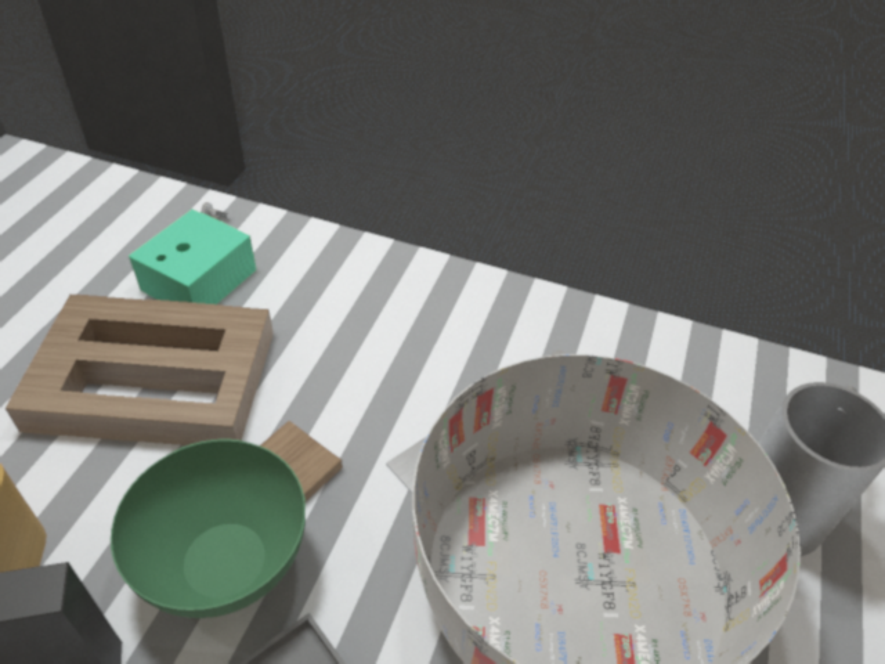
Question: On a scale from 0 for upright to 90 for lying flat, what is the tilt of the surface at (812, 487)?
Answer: about 0 deg

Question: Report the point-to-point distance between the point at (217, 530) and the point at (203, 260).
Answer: about 24.4 cm

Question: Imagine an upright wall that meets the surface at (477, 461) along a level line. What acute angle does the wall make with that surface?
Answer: about 17 deg

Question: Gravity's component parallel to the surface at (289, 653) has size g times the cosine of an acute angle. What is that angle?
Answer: about 90 deg

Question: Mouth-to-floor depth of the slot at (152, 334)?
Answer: about 2.7 cm

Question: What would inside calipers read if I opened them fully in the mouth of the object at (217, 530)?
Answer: about 11.6 cm

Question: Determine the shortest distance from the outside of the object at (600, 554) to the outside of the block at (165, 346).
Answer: about 15.4 cm

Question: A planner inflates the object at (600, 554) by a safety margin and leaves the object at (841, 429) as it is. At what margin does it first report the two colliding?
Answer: about 1.4 cm

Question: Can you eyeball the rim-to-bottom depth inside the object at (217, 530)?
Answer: about 5.6 cm

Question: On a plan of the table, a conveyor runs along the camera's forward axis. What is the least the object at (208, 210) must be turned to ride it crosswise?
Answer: about 22 deg

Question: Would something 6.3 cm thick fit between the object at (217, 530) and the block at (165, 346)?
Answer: no

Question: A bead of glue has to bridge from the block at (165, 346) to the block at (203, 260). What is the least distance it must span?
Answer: about 0.7 cm

